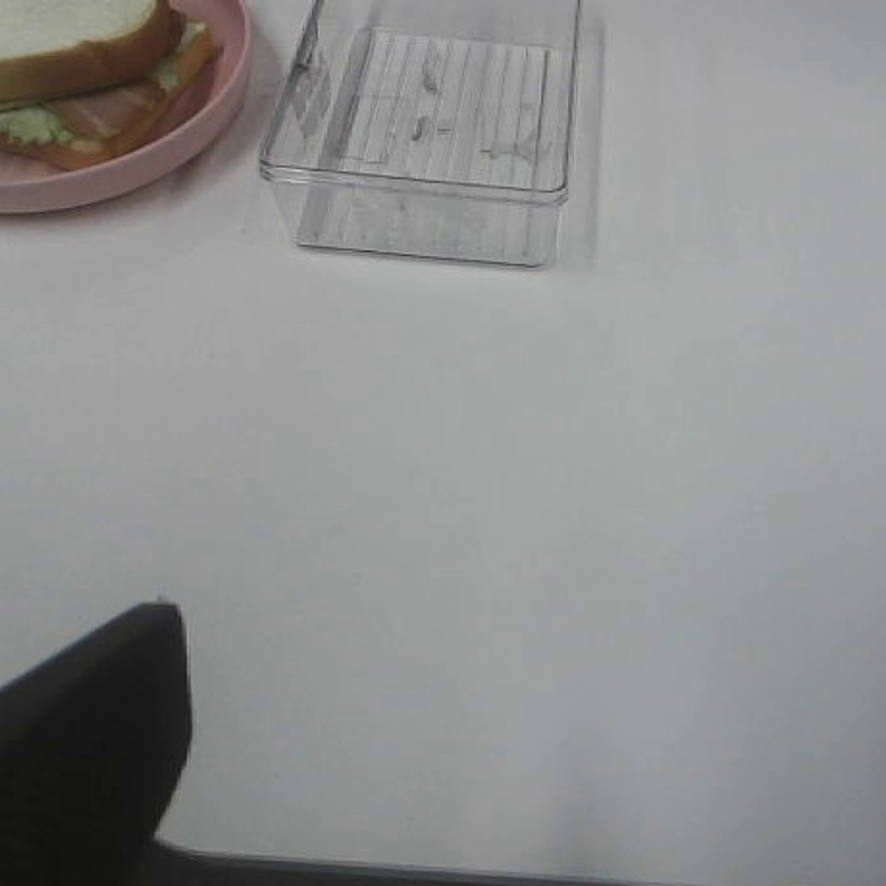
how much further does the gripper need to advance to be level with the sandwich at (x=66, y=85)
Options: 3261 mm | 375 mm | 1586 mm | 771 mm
375 mm

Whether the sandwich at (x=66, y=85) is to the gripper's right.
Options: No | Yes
No

